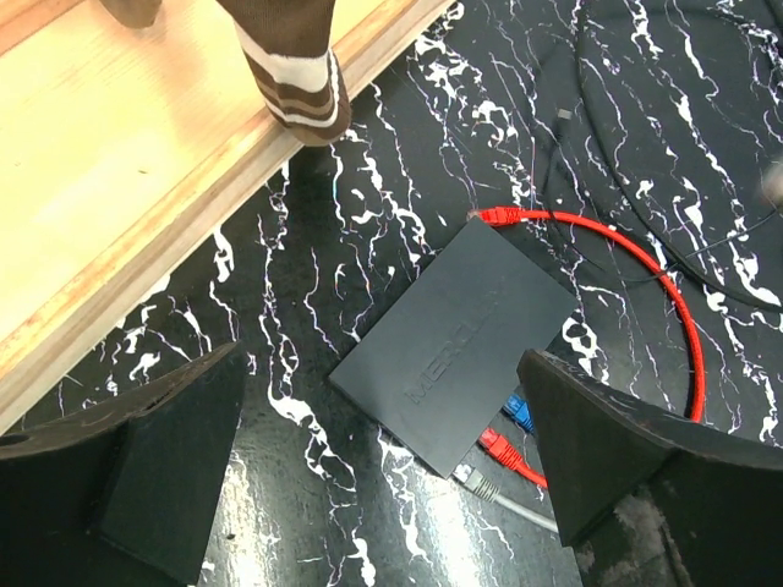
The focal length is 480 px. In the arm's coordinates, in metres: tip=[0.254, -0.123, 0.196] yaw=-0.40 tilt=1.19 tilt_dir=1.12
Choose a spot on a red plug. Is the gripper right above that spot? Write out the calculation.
Red plug: pixel (496, 445)
Where the gripper would land: (358, 408)
Offset right in the image: about 0.091 m
Offset up in the image: about -0.022 m
Image right, in the arm's axes = (cos(yaw), sin(yaw)) = (cos(-0.40), sin(-0.40)) = (0.921, -0.389)
Image up, in the arm's axes = (-sin(yaw), cos(yaw)) = (0.389, 0.921)
Move = offset right * image right + offset up * image up = 0.091 * (0.921, -0.389) + (-0.022) * (0.389, 0.921) = (0.075, -0.056) m
Target = tip + move = (0.254, -0.123) + (0.075, -0.056) = (0.329, -0.179) m
Length of the move = sqrt(0.075^2 + (-0.056)^2) = 0.094 m
Lined up (within 0.02 m)? 0.094 >= 0.02, so no
